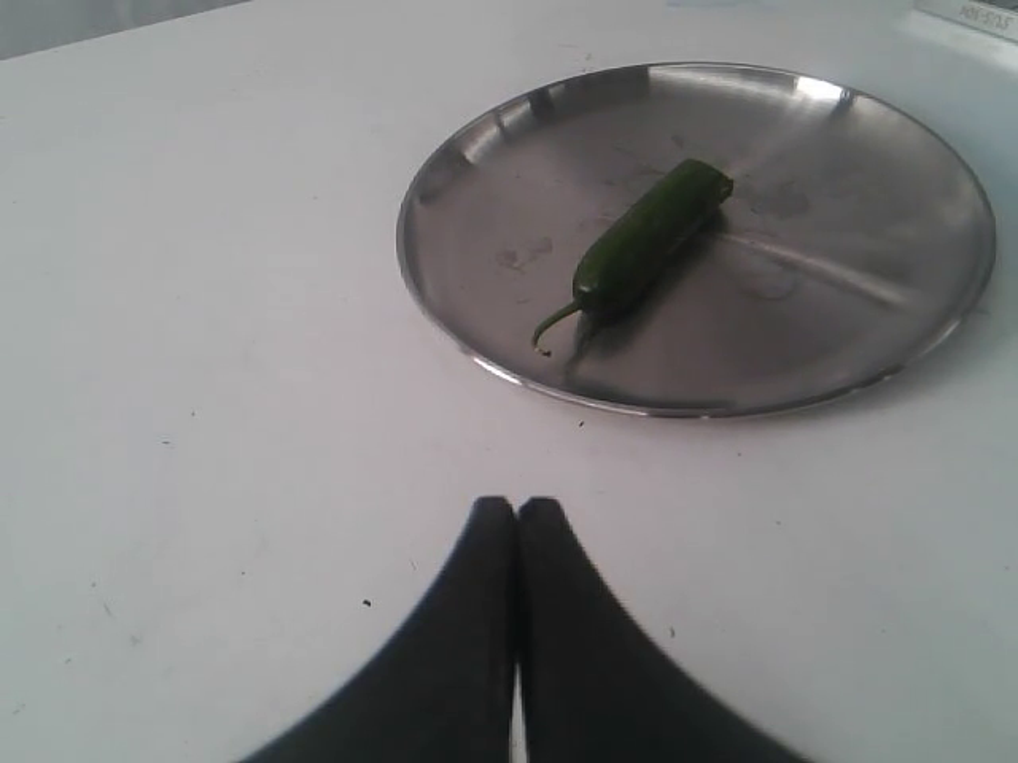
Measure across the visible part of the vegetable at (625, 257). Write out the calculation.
Real size ≈ 3.2 cm
Edge pixels: (601, 236), (654, 283)
Apparent size = √((654 - 601)² + (283 - 236)²) = 71 px
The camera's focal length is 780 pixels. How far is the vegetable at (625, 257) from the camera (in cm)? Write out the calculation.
Depth = focal length · real size / apparent size = 780 · 3.2 / 71 = 35.2 cm
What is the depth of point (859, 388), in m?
0.284
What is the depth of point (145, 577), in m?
0.268
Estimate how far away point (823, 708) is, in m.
0.215
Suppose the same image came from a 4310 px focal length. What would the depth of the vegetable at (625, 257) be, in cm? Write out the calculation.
Depth = focal length · real size / apparent size = 4310 · 3.2 / 71 = 194.3 cm
